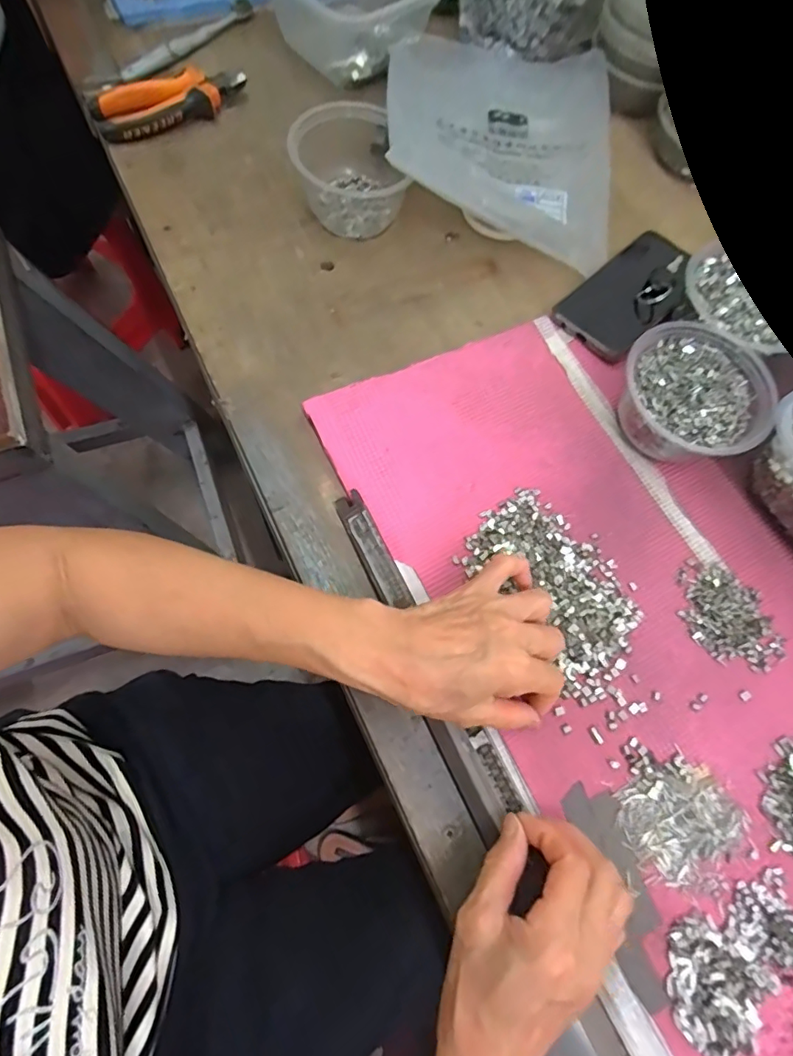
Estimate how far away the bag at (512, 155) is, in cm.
50.7
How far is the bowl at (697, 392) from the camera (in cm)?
43.0
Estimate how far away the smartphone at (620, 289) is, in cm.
48.6
